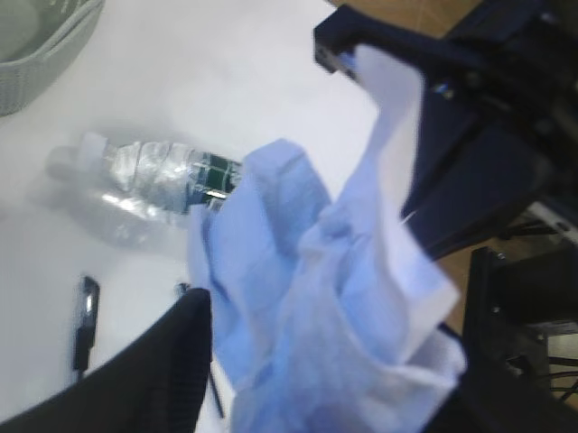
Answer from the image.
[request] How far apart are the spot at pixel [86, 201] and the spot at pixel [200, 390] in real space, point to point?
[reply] ~29.4 cm.
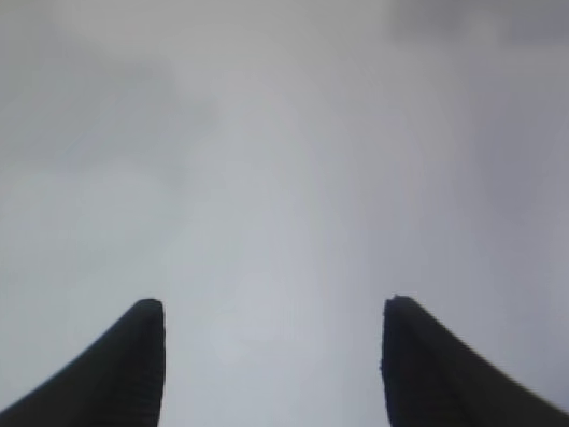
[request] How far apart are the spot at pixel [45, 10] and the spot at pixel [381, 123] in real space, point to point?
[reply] ~21.5 cm.
